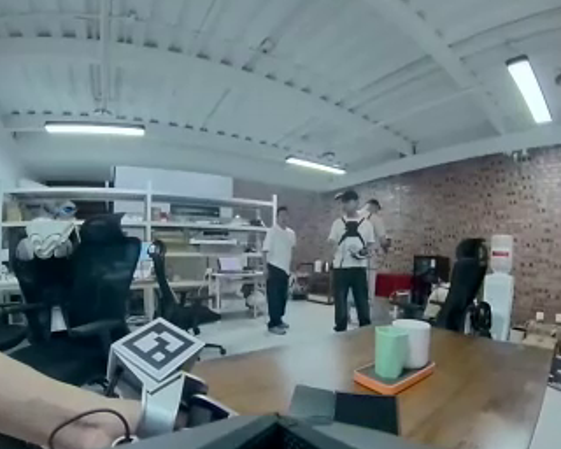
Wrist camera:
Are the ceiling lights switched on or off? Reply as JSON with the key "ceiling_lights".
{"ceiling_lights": "on"}
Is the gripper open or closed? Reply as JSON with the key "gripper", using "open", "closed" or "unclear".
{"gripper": "unclear"}
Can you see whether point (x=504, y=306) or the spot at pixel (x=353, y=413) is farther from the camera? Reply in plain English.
That's point (x=504, y=306).
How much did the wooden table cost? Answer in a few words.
Can't tell from the photo.
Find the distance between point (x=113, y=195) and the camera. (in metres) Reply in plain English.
Its depth is about 3.11 m.
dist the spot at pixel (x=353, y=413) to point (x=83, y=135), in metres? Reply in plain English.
4.51 m or so.
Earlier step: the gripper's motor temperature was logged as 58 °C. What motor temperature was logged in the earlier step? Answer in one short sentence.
The logged motor temperature was 58 °C.
